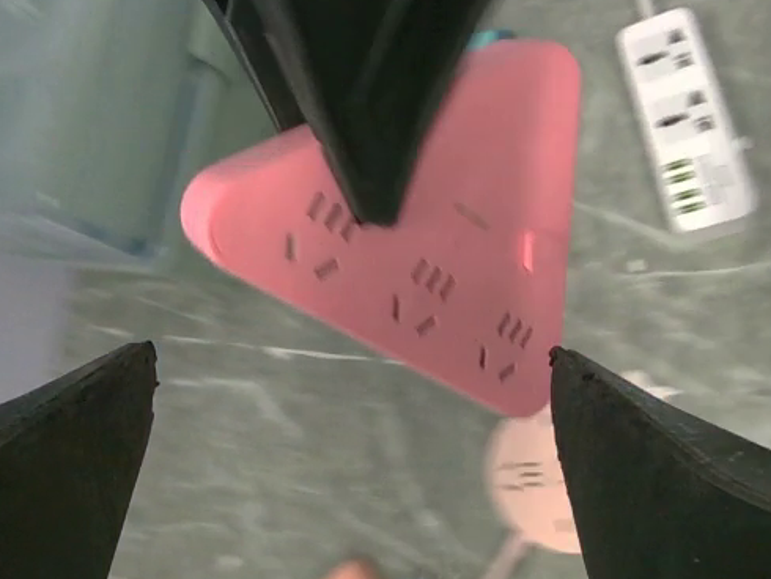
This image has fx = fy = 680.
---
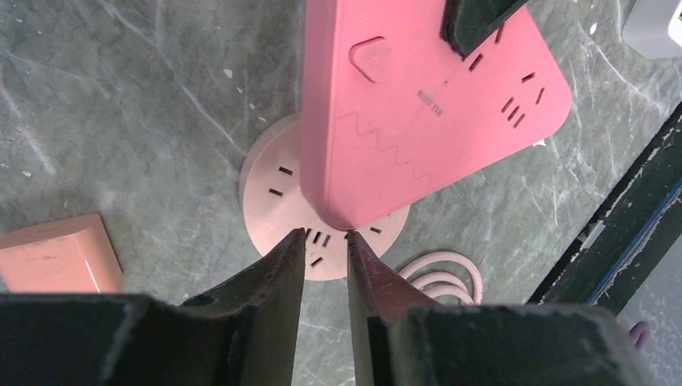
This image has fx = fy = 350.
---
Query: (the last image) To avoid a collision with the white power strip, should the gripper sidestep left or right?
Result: left
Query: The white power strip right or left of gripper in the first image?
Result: right
